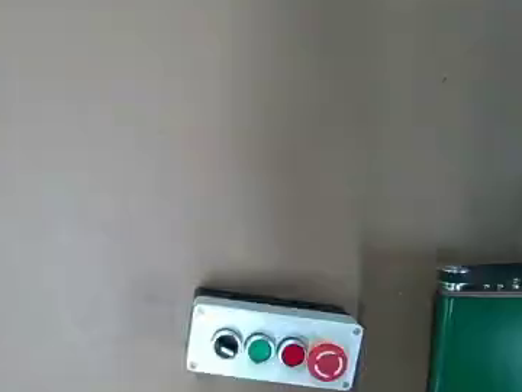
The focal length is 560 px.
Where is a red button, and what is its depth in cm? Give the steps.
Location: (328, 362)
Opposite edges: (308, 362), (347, 362)
Size in the image = 347 - 308 = 39 px
Actual size ~ 3.8 cm
Distance = focal length * actual size / size in the image = 560 * 3.8 / 39 = 54.6 cm
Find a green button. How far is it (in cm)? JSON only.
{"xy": [260, 350], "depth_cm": 55.4}
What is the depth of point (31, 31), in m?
0.571
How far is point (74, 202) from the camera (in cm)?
60.4
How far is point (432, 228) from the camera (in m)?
0.608
